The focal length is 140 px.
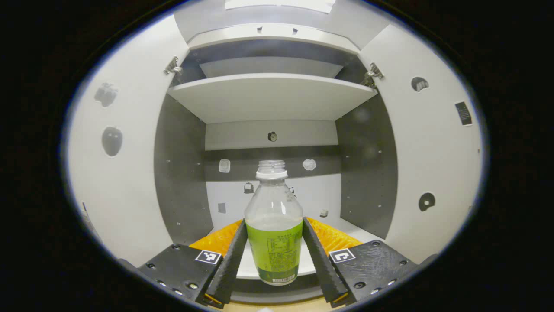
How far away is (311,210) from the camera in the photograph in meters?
0.459

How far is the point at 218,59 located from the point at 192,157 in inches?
13.01

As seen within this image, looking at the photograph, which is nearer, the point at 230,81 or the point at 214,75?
the point at 230,81

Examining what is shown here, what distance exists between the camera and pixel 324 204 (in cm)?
46.8

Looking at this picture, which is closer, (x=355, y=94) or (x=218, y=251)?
(x=218, y=251)

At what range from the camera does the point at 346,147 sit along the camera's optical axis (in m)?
0.440

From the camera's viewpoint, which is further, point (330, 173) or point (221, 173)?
point (330, 173)

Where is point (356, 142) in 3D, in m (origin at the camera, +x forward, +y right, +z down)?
(0.377, 0.250, -0.057)

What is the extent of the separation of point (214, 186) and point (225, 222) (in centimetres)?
15.0

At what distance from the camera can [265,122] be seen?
0.469 m

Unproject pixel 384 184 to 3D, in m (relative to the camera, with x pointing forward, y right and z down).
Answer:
(0.255, 0.266, 0.073)

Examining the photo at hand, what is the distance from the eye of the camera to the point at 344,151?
453 mm

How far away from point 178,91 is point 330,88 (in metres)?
0.334

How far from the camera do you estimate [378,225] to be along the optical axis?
0.829 ft

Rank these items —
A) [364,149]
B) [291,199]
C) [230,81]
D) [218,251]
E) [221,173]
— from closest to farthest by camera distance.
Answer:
[218,251]
[291,199]
[230,81]
[364,149]
[221,173]

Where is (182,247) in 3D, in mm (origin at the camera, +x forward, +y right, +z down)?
(61, -67, 72)

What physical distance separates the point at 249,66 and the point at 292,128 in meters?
0.287

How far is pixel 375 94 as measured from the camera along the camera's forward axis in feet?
0.814

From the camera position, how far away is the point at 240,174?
0.438 m

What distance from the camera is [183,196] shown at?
0.862 ft

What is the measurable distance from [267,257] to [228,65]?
50.4 cm

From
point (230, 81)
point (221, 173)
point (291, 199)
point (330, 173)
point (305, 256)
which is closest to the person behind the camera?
point (291, 199)

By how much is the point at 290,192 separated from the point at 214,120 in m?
0.401
